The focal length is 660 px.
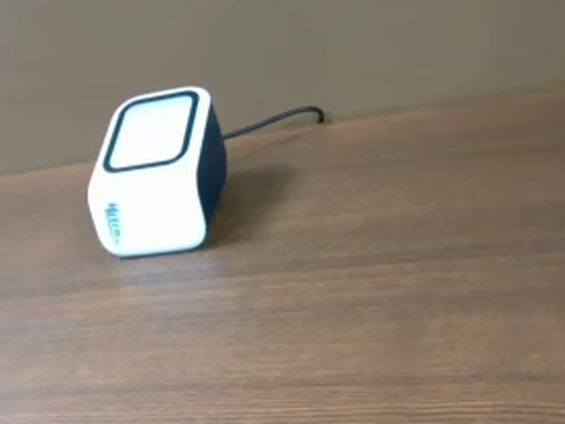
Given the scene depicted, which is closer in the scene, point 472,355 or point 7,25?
point 472,355

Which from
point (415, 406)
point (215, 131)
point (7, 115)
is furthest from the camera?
point (7, 115)

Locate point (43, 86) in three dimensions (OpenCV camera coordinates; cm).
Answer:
(-24.3, -12.8, 66.4)

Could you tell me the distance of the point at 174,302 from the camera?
17.81 inches

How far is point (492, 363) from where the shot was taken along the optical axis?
340 mm

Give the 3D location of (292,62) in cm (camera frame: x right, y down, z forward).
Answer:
(1.0, -14.0, 60.6)

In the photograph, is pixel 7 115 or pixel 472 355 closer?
pixel 472 355

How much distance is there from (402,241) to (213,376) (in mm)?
153

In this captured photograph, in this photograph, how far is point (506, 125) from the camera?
544 mm

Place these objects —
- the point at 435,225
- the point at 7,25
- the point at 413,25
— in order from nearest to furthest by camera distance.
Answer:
1. the point at 435,225
2. the point at 413,25
3. the point at 7,25

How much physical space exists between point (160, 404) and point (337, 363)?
0.101 m

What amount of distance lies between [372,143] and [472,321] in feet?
0.791

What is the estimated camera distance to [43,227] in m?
0.602

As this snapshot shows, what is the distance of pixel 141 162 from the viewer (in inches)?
19.59

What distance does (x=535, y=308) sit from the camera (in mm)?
363

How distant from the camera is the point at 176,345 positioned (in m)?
0.414

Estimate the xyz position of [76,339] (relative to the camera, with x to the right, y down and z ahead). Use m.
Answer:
(-0.136, 0.083, 0.445)

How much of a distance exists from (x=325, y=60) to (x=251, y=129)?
0.103m

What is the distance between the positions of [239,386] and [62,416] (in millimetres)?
105

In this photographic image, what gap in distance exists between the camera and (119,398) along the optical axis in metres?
0.387

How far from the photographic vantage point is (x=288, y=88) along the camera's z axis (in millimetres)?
623

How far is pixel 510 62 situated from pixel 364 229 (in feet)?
0.754

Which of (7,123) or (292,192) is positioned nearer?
(292,192)
